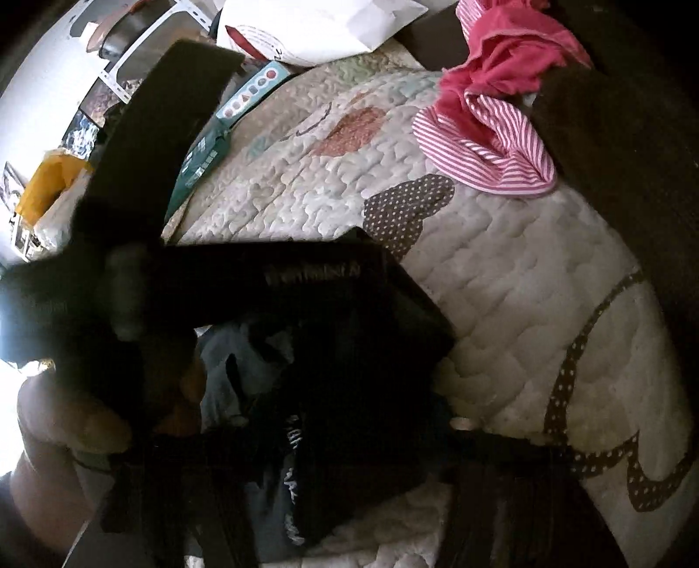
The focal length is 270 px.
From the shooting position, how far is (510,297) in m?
0.113

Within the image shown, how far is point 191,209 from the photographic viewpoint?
52.0 cm

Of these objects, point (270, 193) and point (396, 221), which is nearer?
point (396, 221)

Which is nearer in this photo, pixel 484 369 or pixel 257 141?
pixel 484 369

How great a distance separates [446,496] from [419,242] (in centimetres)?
14.1

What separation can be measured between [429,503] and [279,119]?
612 mm

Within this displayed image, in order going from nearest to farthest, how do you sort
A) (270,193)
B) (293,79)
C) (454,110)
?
1. (454,110)
2. (270,193)
3. (293,79)

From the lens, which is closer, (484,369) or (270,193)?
(484,369)

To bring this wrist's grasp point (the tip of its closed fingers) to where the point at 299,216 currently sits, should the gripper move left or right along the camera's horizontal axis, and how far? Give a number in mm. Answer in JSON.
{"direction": "left", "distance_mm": 49}

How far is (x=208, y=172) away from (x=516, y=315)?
613mm

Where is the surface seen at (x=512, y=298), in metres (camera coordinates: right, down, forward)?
(0.080, -0.001, 0.112)

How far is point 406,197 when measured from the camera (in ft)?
0.601

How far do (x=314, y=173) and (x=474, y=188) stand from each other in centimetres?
18.7

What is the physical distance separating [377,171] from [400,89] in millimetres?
166

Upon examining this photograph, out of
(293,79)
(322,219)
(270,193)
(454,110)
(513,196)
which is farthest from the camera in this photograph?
(293,79)

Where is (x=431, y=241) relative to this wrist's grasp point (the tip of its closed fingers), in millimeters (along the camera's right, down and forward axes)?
(51, -72, 27)

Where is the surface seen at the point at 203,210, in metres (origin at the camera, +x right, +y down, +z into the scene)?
(-0.321, -0.201, 0.519)

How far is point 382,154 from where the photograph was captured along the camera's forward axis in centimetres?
22.3

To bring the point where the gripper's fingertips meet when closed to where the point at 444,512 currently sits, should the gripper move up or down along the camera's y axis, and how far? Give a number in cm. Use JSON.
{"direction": "down", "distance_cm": 5.2}

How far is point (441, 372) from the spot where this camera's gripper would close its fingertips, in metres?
0.045

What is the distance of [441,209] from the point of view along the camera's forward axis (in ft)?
0.528

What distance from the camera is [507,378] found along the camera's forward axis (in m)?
0.098

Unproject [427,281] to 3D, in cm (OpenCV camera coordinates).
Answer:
(4.6, -1.1, 14.6)

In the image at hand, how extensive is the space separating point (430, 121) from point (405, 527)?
0.260 m

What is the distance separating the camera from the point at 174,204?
501mm

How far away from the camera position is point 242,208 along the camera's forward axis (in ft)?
1.056

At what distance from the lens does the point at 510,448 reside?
0.059 m
